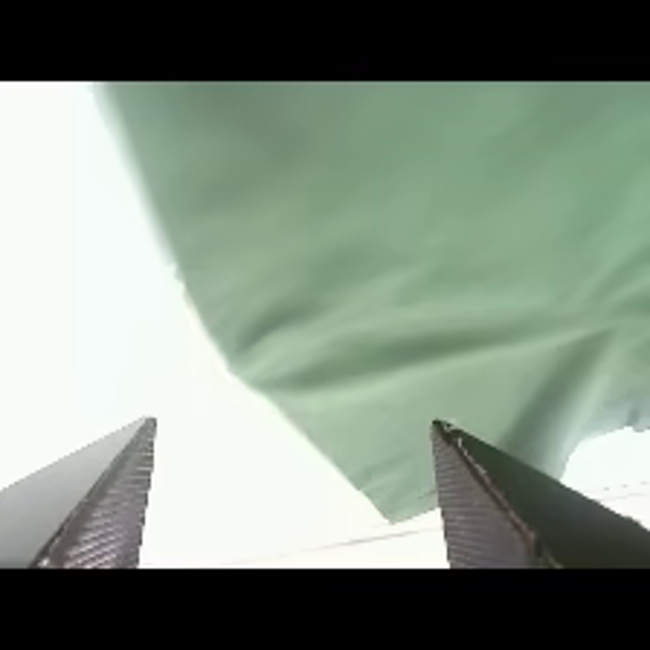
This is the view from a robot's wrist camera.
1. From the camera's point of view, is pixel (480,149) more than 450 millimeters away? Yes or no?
No.
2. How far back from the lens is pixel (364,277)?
231 millimeters.
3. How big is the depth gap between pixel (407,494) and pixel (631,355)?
56 millimeters.
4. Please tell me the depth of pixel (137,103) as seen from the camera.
160 millimeters.
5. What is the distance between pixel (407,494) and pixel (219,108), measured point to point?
266 millimeters.
